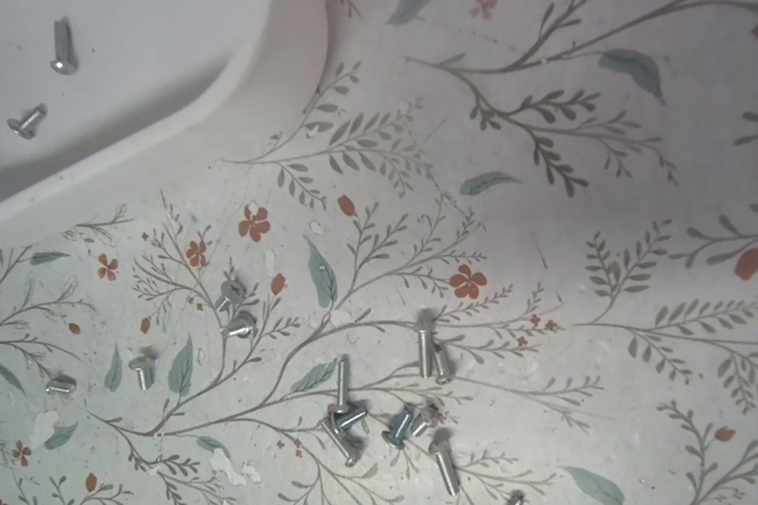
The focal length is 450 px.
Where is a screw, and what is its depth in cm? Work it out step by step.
Position in the image: (440, 449)
Edge pixels: (435, 439), (458, 491)
Apparent span = √((458 - 435)² + (491 - 439)²) = 57 px
Actual span ≈ 2.5 cm
Distance from the camera = focal length · actual span / apparent span = 450 · 2.5 / 57 = 19.7 cm
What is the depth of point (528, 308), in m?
0.185
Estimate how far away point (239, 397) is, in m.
0.228
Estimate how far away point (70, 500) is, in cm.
26.8
